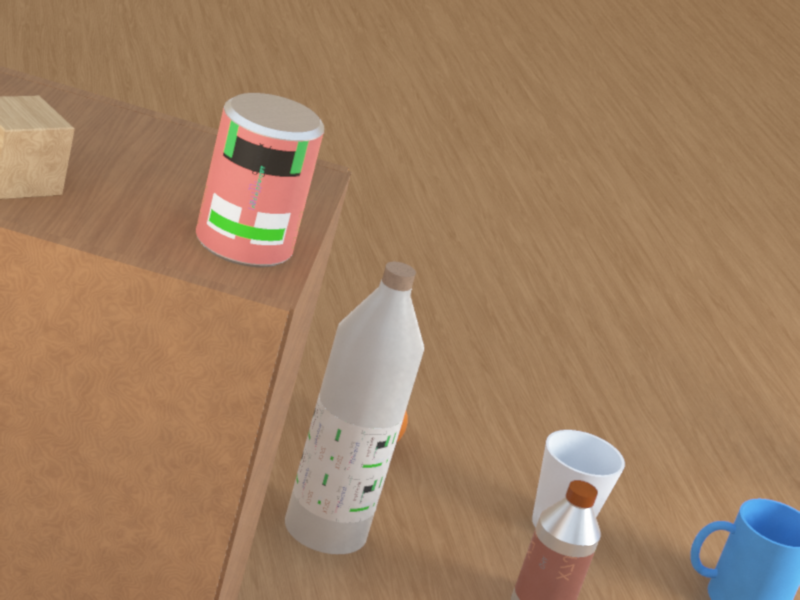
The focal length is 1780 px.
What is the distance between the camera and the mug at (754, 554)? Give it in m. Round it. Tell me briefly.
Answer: I'd estimate 1.9 m.
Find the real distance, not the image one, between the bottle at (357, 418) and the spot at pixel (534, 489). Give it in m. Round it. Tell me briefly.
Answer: Somewhere around 0.4 m.
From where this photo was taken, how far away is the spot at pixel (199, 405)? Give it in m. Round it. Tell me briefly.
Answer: The depth is 1.3 m.
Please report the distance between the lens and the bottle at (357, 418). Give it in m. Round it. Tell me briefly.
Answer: It's about 1.7 m away.
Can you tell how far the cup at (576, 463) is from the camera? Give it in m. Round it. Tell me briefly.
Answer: It's 2.0 m away.
